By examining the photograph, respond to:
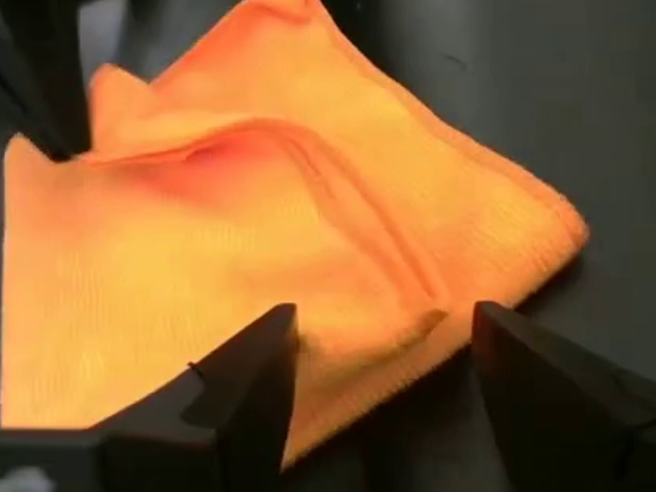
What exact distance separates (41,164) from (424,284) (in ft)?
0.550

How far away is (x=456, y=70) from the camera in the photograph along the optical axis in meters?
0.199

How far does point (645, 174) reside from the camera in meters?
0.146

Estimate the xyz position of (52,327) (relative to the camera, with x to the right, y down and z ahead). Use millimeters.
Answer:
(-91, 27, 170)

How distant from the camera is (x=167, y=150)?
178 millimetres

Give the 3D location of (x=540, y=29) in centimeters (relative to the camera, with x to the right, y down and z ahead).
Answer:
(8.4, -8.5, 19.7)

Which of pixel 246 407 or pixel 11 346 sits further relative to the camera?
pixel 11 346

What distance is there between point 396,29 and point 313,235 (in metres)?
0.126

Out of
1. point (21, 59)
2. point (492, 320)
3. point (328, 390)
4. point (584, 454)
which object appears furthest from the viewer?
point (21, 59)

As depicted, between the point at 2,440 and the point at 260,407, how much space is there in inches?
1.70

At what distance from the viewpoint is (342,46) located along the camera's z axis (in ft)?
0.637

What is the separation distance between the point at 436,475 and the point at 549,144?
10.8 centimetres

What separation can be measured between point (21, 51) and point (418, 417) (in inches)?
6.46

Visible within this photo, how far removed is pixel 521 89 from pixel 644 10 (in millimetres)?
56

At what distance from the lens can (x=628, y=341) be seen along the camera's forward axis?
122 mm

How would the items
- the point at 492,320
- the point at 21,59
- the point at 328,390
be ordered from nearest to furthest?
1. the point at 492,320
2. the point at 328,390
3. the point at 21,59

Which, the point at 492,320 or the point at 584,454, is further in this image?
the point at 492,320

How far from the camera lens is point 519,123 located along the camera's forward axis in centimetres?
17.2

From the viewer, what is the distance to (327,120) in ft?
0.587

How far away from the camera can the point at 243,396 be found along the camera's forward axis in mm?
67

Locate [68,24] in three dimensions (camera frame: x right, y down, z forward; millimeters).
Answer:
(-93, -79, 181)

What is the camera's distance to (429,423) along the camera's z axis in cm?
12.7
